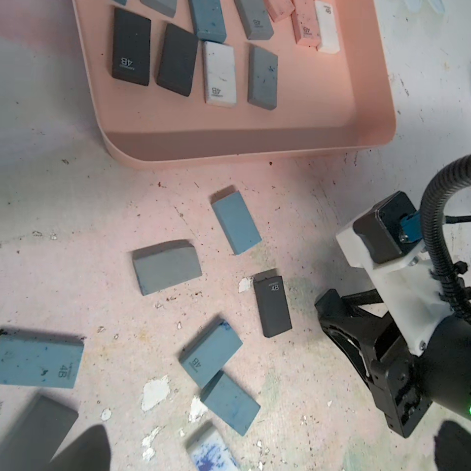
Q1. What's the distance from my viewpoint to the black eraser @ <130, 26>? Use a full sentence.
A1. From the viewpoint of this photo, the black eraser @ <130, 26> is 23.8 cm away.

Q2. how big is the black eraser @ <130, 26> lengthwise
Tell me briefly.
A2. End to end, the black eraser @ <130, 26> spans about 4.9 cm.

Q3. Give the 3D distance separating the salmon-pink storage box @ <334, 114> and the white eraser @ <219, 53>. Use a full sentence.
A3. Measured in 3D, the distance from the salmon-pink storage box @ <334, 114> to the white eraser @ <219, 53> is 13.4 cm.

